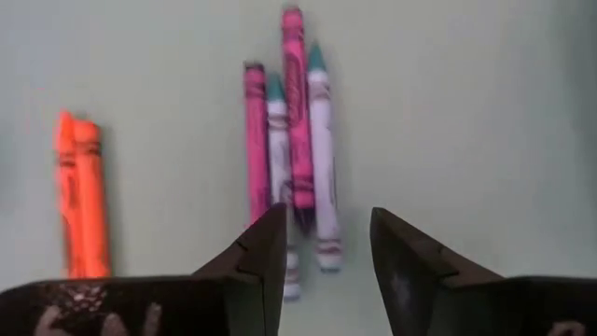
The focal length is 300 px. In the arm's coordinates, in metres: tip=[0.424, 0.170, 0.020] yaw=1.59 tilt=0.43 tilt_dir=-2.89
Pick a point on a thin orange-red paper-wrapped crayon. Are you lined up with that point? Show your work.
Thin orange-red paper-wrapped crayon: pixel (88, 148)
Going straight down, the gripper lands at: (332, 216)
Offset right in the picture ≈ -0.102 m
Offset up in the picture ≈ 0.028 m
Picture right, in the arm's axes = (cos(yaw), sin(yaw)) = (cos(1.59), sin(1.59)) = (-0.019, 1.000)
Picture up, in the arm's axes = (-sin(yaw), cos(yaw)) = (-1.000, -0.019)
Move = offset right * picture right + offset up * picture up = -0.102 * (-0.019, 1.000) + 0.028 * (-1.000, -0.019) = (-0.026, -0.103) m
New position = tip + move = (0.424, 0.170) + (-0.026, -0.103) = (0.398, 0.067) m
Distance to move = sqrt((-0.026)^2 + (-0.103)^2) = 0.106 m
Lined up (within 0.02 m)? 0.106 >= 0.02, so no
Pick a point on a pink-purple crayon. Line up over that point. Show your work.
Pink-purple crayon: pixel (256, 105)
Going straight down, the gripper lands at: (332, 216)
Offset right in the picture ≈ -0.030 m
Offset up in the picture ≈ 0.045 m
Picture right, in the arm's axes = (cos(yaw), sin(yaw)) = (cos(1.59), sin(1.59)) = (-0.019, 1.000)
Picture up, in the arm's axes = (-sin(yaw), cos(yaw)) = (-1.000, -0.019)
Move = offset right * picture right + offset up * picture up = -0.030 * (-0.019, 1.000) + 0.045 * (-1.000, -0.019) = (-0.044, -0.031) m
New position = tip + move = (0.424, 0.170) + (-0.044, -0.031) = (0.380, 0.139) m
Distance to move = sqrt((-0.044)^2 + (-0.031)^2) = 0.054 m
Already lined up (within 0.02 m)? 0.054 >= 0.02, so no
